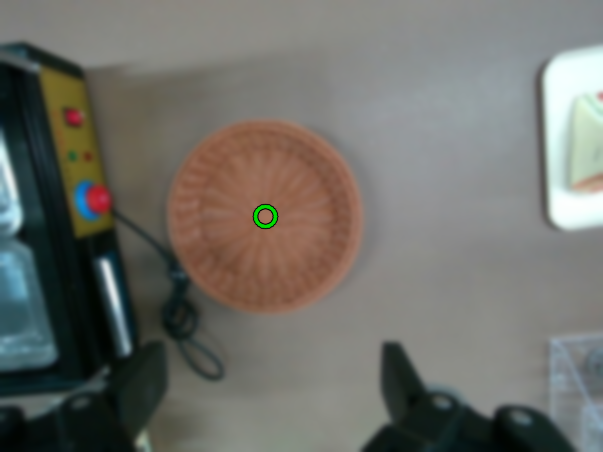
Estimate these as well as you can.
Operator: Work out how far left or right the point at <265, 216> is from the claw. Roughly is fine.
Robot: 2 in left.
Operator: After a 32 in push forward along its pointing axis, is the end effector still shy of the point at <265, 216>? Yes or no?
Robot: No.
